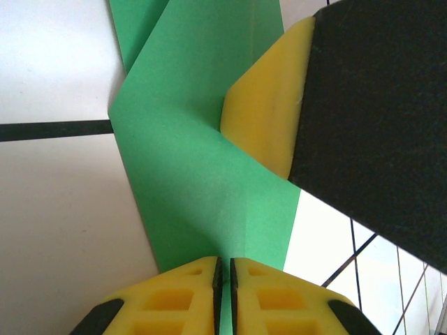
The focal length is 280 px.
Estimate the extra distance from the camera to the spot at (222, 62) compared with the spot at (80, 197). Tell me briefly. Looks like 34 mm.
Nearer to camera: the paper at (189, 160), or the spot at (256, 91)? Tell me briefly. The spot at (256, 91), by the look of it.
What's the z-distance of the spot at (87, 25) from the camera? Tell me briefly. 75 mm.
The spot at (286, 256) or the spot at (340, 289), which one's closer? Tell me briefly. The spot at (286, 256).
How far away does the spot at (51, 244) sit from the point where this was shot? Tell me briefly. Depth: 67 mm.
